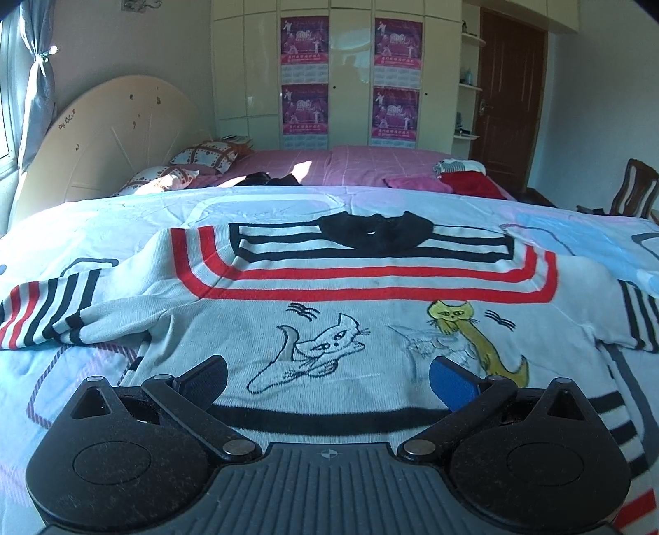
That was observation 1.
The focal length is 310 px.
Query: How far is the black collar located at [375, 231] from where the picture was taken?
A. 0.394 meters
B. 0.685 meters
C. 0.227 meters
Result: A
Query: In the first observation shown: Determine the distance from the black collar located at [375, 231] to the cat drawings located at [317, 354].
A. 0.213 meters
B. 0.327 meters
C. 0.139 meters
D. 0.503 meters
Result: A
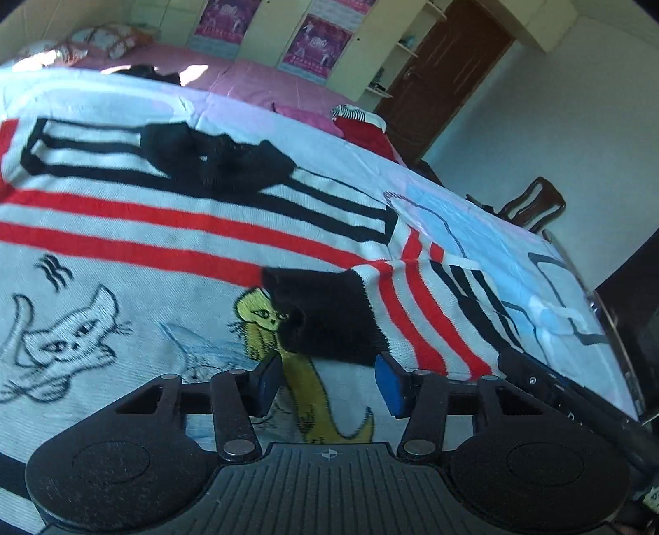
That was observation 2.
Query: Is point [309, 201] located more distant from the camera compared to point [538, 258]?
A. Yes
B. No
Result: B
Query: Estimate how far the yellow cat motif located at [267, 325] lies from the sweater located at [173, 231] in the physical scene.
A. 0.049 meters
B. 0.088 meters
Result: B
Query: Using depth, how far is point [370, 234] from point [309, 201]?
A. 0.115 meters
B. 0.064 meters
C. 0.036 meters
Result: B
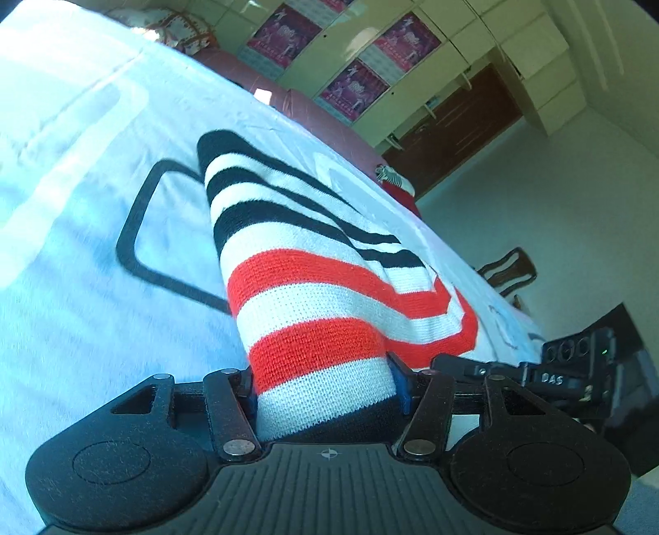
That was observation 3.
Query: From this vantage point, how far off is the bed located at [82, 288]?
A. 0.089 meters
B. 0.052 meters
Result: A
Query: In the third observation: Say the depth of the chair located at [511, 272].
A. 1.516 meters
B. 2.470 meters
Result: B
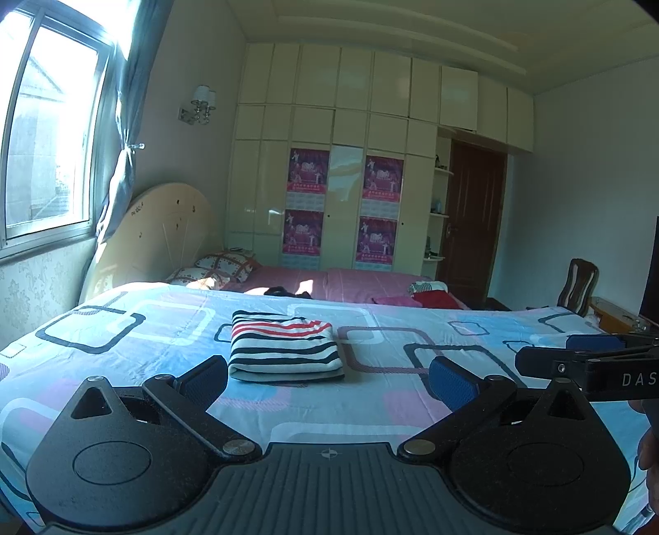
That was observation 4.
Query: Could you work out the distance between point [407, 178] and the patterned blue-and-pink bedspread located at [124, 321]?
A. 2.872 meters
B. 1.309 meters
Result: A
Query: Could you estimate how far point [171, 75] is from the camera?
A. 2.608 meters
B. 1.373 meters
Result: B
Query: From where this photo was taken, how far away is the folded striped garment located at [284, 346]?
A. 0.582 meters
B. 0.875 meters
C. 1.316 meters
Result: A
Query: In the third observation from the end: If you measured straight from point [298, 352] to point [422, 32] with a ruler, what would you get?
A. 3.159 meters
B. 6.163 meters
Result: A
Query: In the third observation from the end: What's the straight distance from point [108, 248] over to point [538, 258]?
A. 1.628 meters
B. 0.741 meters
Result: B
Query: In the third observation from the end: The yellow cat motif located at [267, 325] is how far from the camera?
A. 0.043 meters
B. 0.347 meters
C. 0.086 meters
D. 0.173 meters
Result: D
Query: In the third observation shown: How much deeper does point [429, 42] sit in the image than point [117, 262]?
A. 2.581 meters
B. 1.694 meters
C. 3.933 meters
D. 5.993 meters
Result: B
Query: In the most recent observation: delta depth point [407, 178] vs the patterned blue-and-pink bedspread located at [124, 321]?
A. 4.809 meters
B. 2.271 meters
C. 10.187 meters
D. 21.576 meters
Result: B
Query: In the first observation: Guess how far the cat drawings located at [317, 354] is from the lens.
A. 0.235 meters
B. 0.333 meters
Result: A
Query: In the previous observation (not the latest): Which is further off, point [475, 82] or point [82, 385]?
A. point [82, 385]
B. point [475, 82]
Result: B
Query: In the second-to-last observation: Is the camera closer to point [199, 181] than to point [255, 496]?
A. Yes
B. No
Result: B
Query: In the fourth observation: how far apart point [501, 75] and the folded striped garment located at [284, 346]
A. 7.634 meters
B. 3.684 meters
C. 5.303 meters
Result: B
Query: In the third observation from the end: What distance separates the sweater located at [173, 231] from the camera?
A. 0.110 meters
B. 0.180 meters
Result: B
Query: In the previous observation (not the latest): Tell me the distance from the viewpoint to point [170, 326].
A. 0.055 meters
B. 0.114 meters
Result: B
